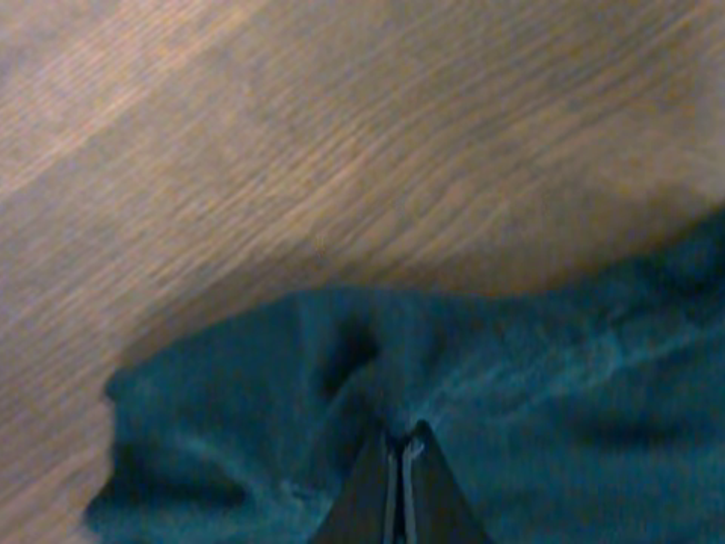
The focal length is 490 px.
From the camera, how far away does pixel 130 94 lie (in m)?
0.18

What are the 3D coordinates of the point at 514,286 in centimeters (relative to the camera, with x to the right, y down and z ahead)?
(5.1, 0.5, 15.9)

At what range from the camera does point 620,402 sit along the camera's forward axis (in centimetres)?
15.1

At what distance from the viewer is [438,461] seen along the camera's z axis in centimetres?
7.5

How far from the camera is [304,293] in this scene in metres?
0.16

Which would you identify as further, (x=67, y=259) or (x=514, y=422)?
(x=67, y=259)

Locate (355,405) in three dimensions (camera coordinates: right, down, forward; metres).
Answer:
(-0.002, 0.042, 0.156)

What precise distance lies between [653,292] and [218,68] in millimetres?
164

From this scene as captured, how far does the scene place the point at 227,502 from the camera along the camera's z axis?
160 mm

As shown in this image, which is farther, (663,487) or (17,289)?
(17,289)

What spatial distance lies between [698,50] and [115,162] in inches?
7.98

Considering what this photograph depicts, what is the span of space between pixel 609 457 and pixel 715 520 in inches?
1.59

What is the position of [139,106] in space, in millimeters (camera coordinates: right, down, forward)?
(-76, -57, 175)

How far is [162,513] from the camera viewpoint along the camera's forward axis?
0.531ft

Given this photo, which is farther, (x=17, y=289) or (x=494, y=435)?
(x=17, y=289)

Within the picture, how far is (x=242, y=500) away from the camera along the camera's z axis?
0.16 meters

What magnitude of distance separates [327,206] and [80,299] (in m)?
0.09

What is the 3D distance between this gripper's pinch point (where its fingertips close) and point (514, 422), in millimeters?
75

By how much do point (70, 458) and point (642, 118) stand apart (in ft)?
0.74

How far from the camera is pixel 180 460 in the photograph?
0.16 m

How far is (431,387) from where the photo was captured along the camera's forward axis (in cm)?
15.3

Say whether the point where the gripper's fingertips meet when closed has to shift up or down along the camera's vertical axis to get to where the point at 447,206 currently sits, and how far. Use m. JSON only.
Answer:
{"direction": "up", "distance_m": 0.056}

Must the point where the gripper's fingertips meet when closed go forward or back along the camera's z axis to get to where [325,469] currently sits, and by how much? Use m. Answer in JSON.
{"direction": "forward", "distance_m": 0.063}

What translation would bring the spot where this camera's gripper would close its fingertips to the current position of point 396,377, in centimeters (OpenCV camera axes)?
(0.3, -0.1, 5.9)

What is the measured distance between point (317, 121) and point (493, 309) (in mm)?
86
